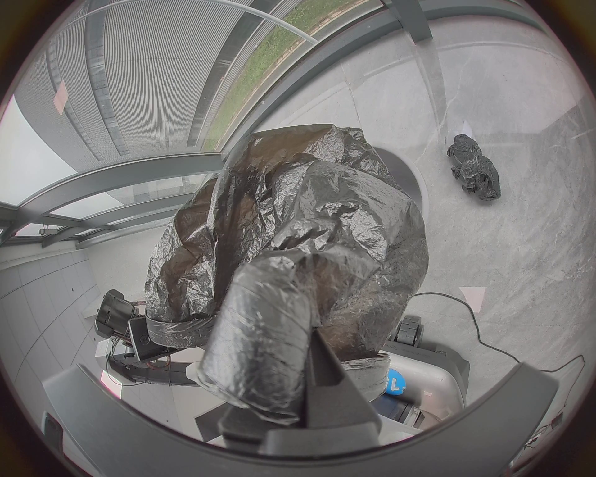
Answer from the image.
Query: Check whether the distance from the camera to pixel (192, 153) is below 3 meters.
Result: Yes
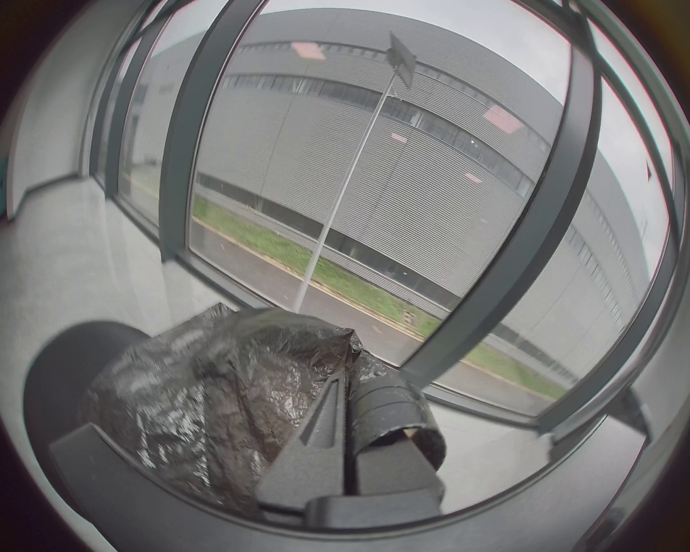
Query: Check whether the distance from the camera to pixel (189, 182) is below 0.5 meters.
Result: No
